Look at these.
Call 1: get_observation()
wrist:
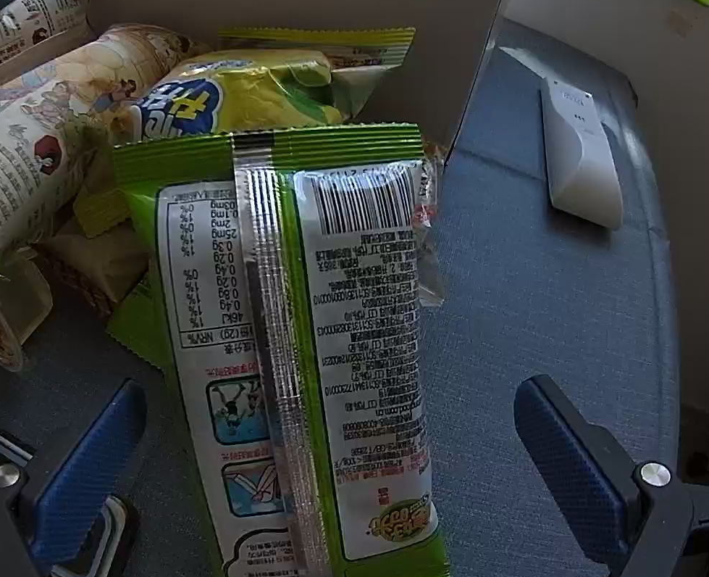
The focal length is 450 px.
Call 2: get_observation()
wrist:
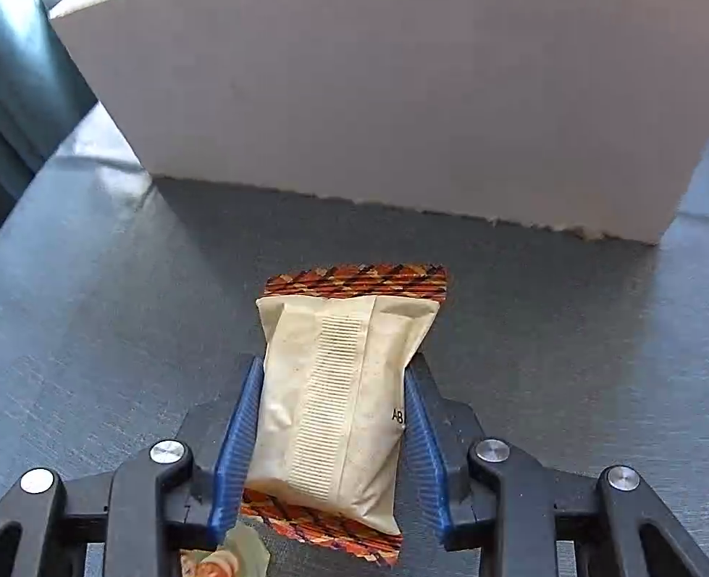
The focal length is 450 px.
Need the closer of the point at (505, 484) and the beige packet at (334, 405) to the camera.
point at (505, 484)
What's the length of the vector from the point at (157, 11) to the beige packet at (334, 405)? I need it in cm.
15.2
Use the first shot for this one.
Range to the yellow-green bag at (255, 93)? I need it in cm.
12.2
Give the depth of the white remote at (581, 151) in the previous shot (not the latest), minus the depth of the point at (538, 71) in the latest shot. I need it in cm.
10.5
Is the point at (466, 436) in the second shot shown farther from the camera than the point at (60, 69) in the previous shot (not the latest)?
Nope.
